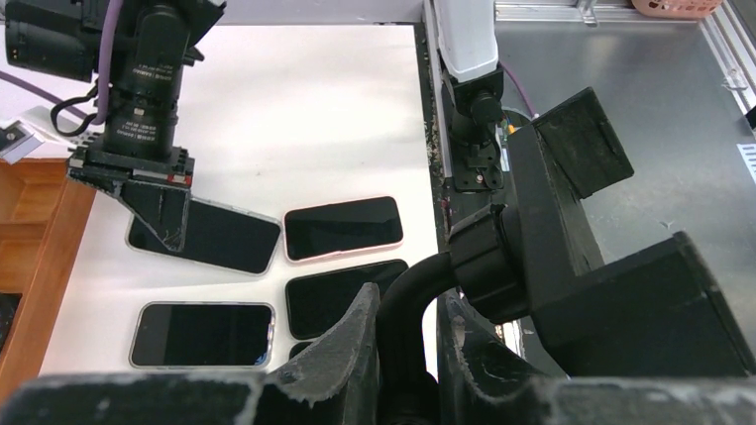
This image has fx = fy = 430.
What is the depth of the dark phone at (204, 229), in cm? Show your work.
Actual span ≈ 7.1 cm
Edge pixels: (198, 261), (210, 205)
Span in the image = √((210 − 198)² + (261 − 205)²) = 57 px
Depth = focal length × actual span ÷ span in the image = 430 × 7.1 ÷ 57 = 53.6 cm
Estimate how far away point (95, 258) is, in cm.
52.0
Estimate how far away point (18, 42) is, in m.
0.323
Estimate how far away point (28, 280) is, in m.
0.455
